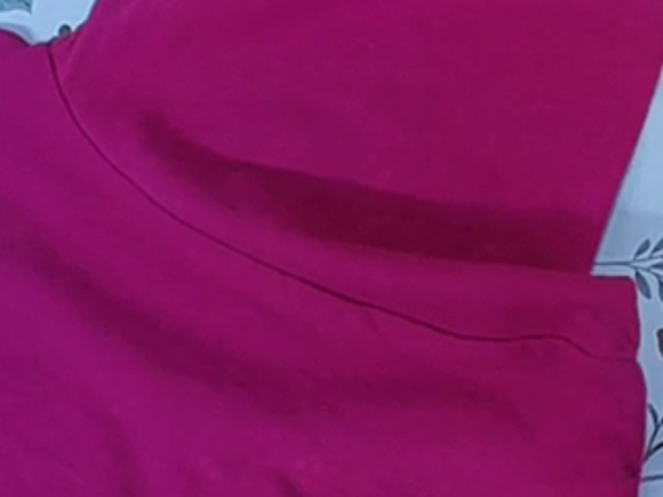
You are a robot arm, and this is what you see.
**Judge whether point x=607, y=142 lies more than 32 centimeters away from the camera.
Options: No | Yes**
No

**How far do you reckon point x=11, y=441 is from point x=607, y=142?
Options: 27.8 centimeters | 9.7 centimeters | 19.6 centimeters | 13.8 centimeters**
19.6 centimeters

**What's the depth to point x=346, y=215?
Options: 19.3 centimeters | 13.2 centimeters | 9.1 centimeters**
19.3 centimeters

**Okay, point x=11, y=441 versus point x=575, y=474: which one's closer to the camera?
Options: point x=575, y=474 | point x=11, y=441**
point x=575, y=474

